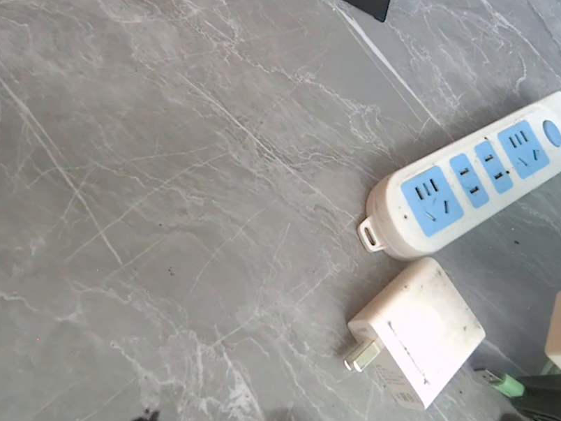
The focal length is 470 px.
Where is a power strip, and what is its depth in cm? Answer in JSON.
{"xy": [470, 179], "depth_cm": 30.1}
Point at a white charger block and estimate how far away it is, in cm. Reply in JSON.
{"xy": [419, 333], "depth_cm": 25.2}
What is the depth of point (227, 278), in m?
0.255
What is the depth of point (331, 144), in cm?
30.5
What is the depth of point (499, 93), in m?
0.377
